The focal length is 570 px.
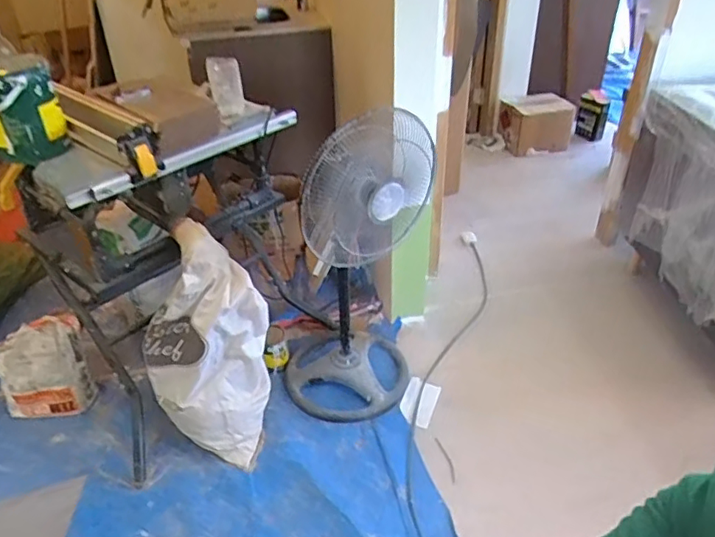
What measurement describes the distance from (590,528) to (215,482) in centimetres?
109.6

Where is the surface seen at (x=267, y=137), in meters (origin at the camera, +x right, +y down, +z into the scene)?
(-0.262, -0.383, 1.673)

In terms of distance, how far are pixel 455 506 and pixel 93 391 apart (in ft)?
4.091

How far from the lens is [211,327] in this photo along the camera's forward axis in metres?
1.607

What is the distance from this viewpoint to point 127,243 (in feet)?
6.927

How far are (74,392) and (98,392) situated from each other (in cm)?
8.3

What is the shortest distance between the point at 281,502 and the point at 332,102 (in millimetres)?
1655

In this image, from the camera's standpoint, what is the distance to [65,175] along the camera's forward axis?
4.427ft

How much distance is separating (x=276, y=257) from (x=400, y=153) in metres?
1.247

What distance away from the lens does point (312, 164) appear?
4.727 feet

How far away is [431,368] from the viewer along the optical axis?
2.157 meters

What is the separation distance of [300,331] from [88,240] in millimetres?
970

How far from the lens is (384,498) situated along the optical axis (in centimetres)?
159.5

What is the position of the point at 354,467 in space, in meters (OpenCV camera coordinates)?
(-0.008, 0.585, 1.684)

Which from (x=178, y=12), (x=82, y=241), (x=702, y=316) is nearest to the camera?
(x=82, y=241)

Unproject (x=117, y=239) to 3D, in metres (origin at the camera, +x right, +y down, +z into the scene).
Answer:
(-0.877, -0.106, 2.091)

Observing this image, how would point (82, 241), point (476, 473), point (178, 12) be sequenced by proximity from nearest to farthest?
point (82, 241) < point (476, 473) < point (178, 12)

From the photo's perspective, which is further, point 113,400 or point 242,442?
point 113,400

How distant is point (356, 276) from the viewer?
7.375ft

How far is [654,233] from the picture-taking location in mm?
2265

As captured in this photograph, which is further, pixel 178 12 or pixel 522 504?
pixel 178 12

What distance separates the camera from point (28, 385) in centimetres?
184.1
